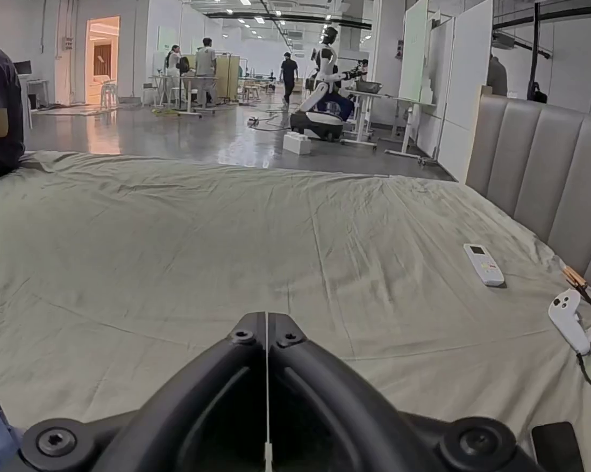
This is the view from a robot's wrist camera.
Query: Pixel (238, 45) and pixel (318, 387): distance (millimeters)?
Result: 7373
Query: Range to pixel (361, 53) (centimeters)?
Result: 587.5
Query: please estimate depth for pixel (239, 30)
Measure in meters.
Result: 5.747
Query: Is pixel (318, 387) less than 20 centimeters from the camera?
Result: yes
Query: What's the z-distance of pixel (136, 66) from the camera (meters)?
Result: 5.538
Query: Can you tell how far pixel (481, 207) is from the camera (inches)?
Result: 33.2
